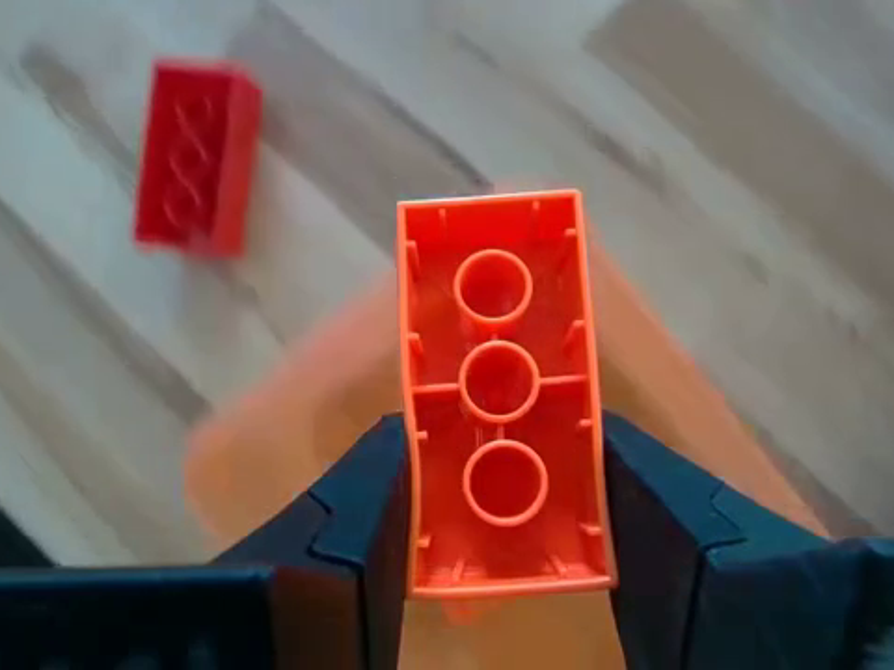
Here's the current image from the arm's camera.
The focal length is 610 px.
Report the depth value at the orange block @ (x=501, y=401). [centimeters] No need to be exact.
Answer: 10 cm
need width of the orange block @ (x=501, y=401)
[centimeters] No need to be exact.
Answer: 3 cm
